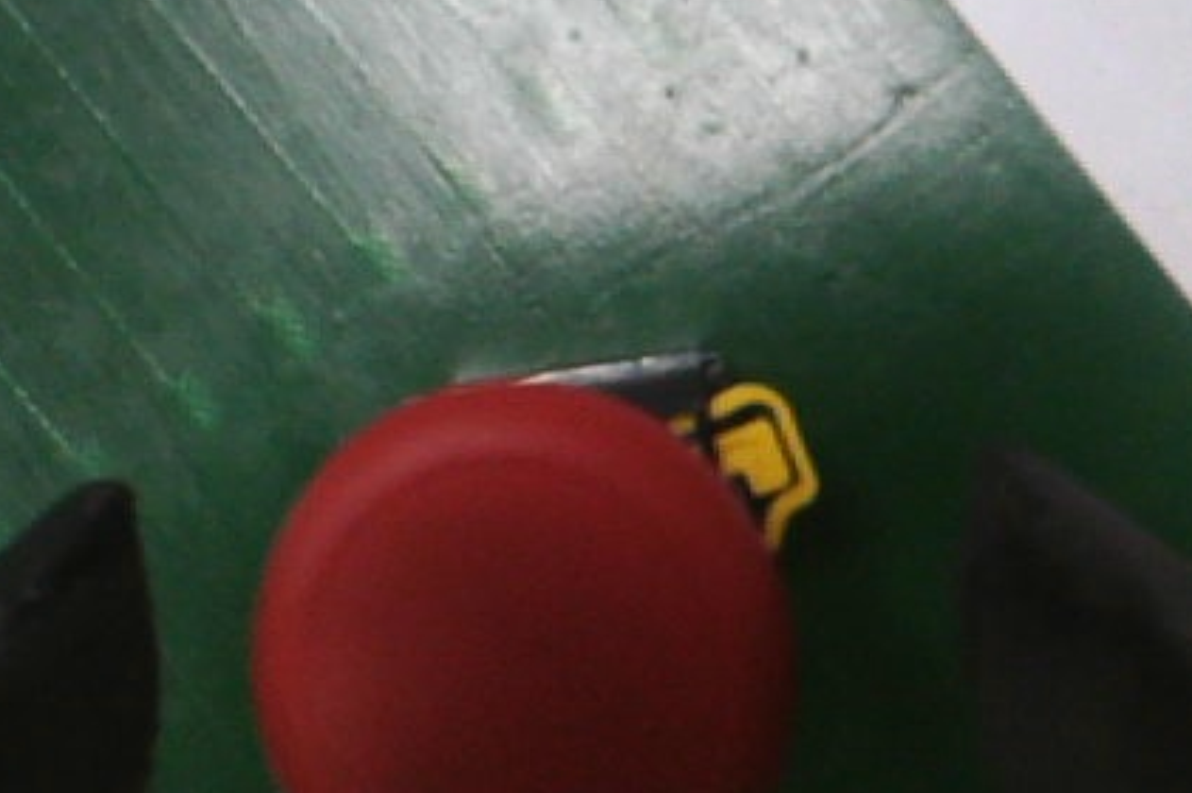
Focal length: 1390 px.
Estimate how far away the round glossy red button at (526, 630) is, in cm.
12.2
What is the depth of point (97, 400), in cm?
17.5
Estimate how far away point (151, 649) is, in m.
0.113
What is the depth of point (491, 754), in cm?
11.6
